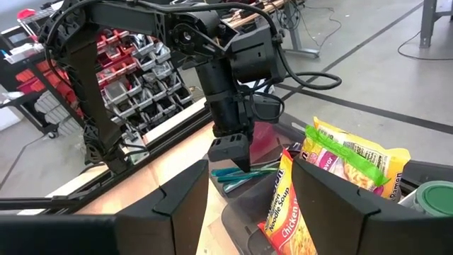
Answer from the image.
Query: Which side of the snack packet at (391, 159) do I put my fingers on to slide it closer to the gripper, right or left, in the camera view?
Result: right
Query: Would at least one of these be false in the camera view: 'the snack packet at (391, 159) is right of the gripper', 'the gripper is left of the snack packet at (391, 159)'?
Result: no
